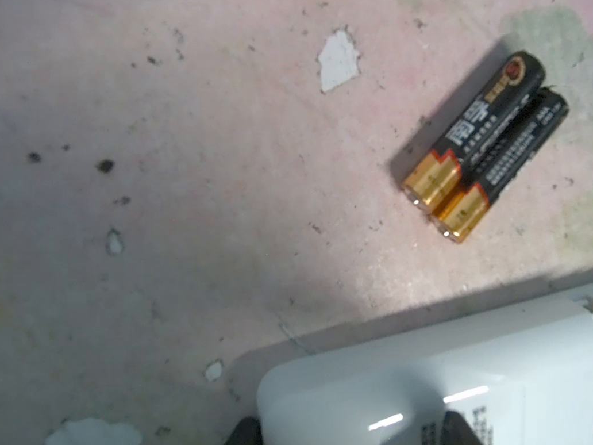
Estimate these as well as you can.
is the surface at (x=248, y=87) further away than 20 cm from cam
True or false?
False.
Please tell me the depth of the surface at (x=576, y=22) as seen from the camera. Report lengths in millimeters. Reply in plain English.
From where the picture was taken, the surface at (x=576, y=22) is about 95 mm away.
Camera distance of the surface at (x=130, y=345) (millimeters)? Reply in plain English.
Along the camera's viewing axis, the surface at (x=130, y=345) is 93 mm out.
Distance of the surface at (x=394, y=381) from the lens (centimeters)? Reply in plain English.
The surface at (x=394, y=381) lies at roughly 9.2 cm from the camera.
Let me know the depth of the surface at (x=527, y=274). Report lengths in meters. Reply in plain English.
The estimated depth of the surface at (x=527, y=274) from the camera is 0.110 m.
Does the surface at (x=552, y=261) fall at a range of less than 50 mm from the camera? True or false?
False.
